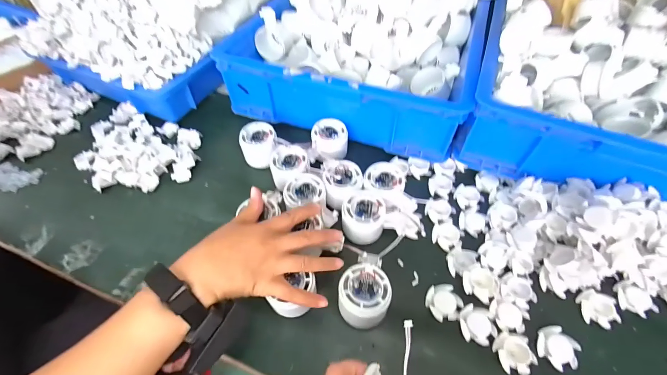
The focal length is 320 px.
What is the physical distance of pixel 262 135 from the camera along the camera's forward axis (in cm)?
50.8

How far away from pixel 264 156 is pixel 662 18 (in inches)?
25.20

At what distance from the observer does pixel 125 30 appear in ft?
1.78

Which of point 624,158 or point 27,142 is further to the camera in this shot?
point 27,142

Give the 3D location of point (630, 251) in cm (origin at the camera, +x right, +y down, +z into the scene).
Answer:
(36.3, 7.8, 38.5)

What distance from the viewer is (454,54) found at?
627 millimetres

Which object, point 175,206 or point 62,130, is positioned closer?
point 175,206

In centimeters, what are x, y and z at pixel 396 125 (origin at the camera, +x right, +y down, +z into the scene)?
(9.9, -9.7, 49.4)

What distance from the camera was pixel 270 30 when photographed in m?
0.58

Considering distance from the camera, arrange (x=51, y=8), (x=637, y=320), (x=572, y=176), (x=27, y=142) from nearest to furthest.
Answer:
(x=637, y=320) → (x=572, y=176) → (x=27, y=142) → (x=51, y=8)

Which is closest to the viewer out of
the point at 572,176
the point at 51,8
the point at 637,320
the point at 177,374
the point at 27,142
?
the point at 637,320

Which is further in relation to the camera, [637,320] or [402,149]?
[402,149]

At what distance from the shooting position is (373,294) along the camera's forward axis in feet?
1.15

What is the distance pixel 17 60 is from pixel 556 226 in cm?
105.1

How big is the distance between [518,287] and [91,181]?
2.112 feet

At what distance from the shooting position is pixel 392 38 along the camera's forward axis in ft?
1.99

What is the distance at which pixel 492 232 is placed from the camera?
441 mm

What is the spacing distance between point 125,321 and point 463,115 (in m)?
0.46

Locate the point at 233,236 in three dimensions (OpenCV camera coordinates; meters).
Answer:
(-0.111, 0.055, 0.351)

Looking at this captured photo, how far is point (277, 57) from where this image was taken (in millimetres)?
608

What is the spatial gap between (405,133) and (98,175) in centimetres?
49.0

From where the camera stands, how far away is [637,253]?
37.9cm

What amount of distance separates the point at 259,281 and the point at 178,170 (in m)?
0.28
